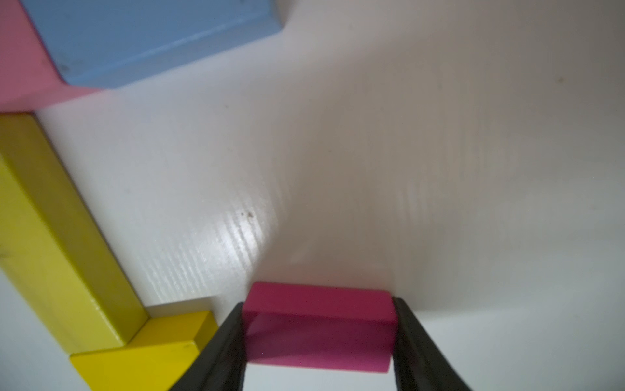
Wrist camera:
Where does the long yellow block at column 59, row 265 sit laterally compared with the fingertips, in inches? left by 3.8 inches
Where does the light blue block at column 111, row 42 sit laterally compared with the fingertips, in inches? left by 2.2 inches
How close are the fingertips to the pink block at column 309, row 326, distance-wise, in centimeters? ~1.2 centimeters
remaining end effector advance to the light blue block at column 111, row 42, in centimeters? ~0.6 centimeters
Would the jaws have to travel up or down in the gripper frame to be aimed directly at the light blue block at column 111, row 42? up
